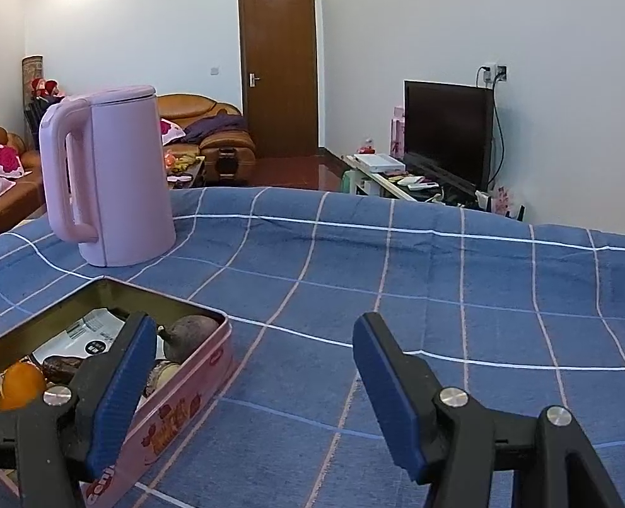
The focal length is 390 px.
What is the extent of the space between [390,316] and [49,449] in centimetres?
33.5

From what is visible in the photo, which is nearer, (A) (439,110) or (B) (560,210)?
(B) (560,210)

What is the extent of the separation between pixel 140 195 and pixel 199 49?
4.045m

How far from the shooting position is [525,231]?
16.13 inches

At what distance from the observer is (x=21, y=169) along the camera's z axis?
235.5cm

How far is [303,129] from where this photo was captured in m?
4.384

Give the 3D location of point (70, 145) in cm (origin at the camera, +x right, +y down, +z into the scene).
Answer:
(-26.9, -11.9, 36.0)

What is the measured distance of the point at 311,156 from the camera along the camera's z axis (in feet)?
14.888

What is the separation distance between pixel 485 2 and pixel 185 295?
184.9cm

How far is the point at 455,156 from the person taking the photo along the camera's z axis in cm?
172.5

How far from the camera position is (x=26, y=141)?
323.1 cm

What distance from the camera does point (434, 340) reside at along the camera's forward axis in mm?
331

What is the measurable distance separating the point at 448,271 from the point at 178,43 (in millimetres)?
4247

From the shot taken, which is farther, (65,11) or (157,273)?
(65,11)

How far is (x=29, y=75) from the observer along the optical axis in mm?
3154

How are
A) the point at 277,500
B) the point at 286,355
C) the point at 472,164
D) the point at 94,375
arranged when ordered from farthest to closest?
the point at 472,164, the point at 286,355, the point at 277,500, the point at 94,375

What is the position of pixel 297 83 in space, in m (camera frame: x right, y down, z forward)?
(-0.133, -1.944, 4.143)

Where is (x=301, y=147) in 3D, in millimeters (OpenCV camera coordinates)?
(-119, -1256, 4461)

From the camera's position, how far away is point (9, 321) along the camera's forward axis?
30.6 cm

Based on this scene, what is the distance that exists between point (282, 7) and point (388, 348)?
4590 mm

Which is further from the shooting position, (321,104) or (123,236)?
(321,104)

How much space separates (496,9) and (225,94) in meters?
3.270

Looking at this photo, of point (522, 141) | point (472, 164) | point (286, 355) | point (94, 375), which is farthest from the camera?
point (472, 164)
